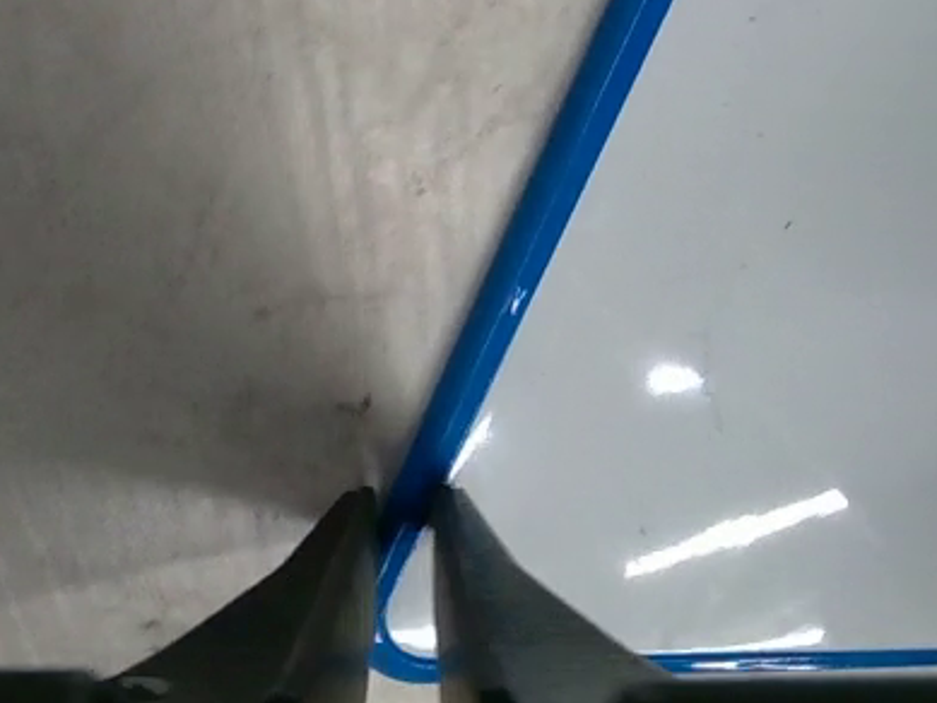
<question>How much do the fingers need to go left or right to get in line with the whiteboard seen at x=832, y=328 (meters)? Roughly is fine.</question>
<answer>The off-center distance of the whiteboard seen at x=832, y=328 from the gripper centerline is 0.08 meters right.</answer>
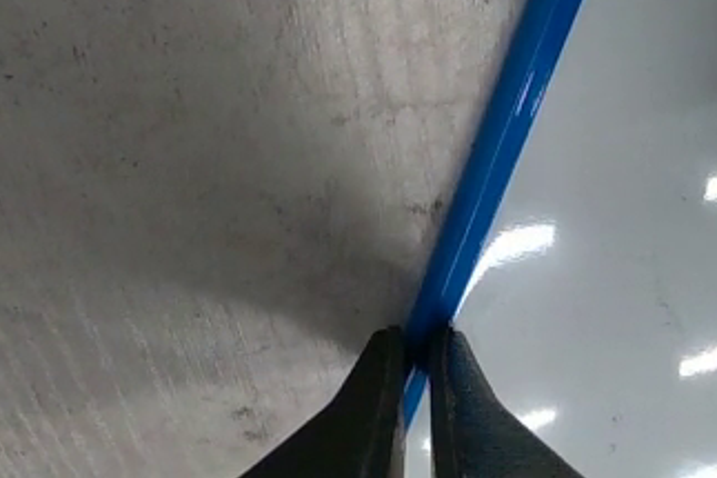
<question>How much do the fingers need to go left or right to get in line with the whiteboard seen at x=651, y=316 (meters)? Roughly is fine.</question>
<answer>The off-center distance of the whiteboard seen at x=651, y=316 from the gripper centerline is 0.05 meters right.</answer>
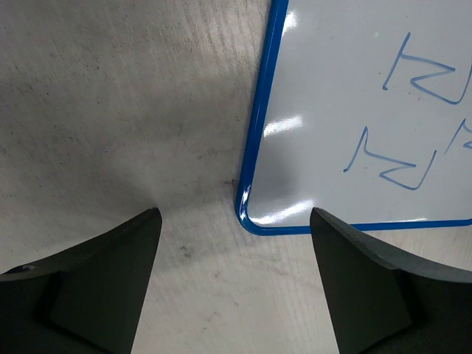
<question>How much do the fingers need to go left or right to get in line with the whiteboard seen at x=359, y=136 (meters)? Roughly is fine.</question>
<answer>The off-center distance of the whiteboard seen at x=359, y=136 from the gripper centerline is 0.07 meters right.</answer>
